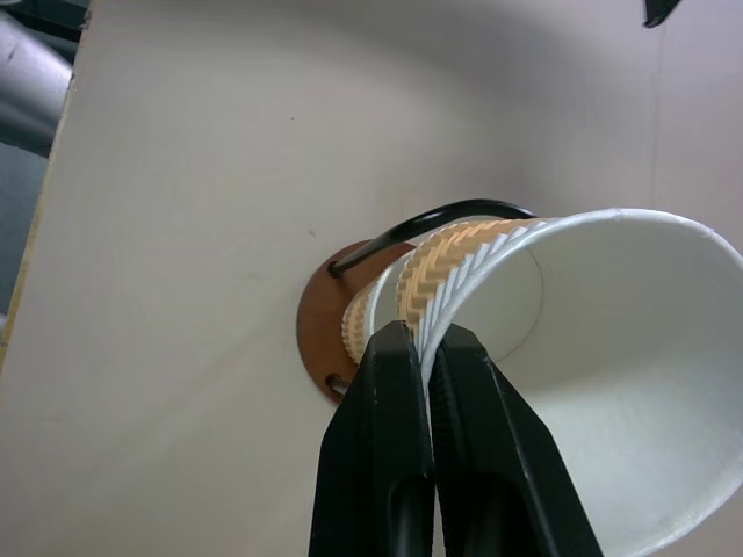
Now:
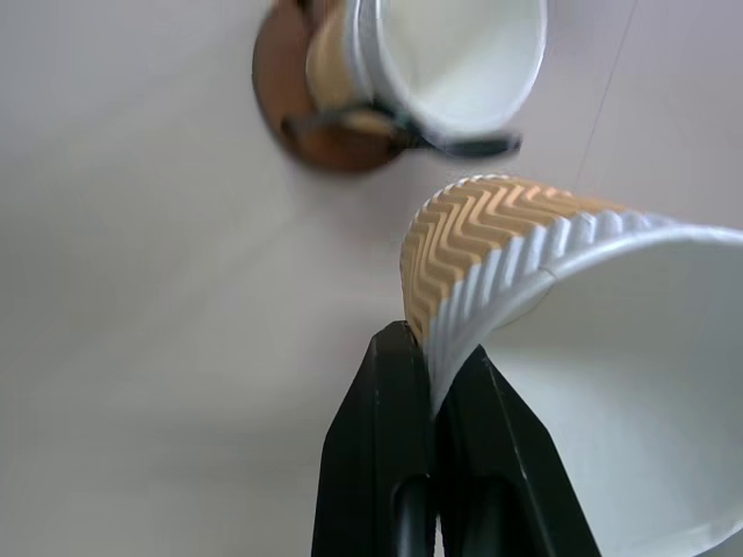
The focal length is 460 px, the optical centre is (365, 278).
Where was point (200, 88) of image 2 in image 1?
[252, 356]
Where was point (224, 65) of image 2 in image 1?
[272, 331]
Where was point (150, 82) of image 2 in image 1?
[208, 360]
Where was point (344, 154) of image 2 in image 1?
hidden
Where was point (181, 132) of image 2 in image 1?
[237, 398]
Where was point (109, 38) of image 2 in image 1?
[174, 331]
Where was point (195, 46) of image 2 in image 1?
[246, 321]
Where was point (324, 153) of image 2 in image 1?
hidden
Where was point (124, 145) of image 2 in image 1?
[187, 420]
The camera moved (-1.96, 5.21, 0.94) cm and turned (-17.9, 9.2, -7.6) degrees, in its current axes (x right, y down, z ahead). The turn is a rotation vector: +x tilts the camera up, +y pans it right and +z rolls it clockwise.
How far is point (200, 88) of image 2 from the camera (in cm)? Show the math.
Match in image 1: (252, 356)
Lens distortion: small
With the camera's turn undone = (252, 356) rotated by (17.9, -9.2, 7.6) degrees = (169, 190)
Disparity in y = 190 - 88 = 102 px
Pixels from centre = 190 - 278 = -88 px
Depth = (focal length × move down - pixels from centre × move ahead) / disparity = (460 × 5.21 - (-88) × 0.94) / 102 = (2396.6 - (-82.72)) / 102 = 2479.32 / 102 = 24.3 cm
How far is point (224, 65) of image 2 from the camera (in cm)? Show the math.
Match in image 1: (272, 331)
Lens distortion: small
With the camera's turn undone = (272, 331) rotated by (17.9, -9.2, 7.6) degrees = (192, 166)
Disparity in y = 166 - 65 = 101 px
Pixels from centre = 166 - 278 = -112 px
Depth = (focal length × move down - pixels from centre × move ahead) / disparity = (460 × 5.21 - (-112) × 0.94) / 101 = (2396.6 - (-105.28)) / 101 = 2501.88 / 101 = 24.8 cm
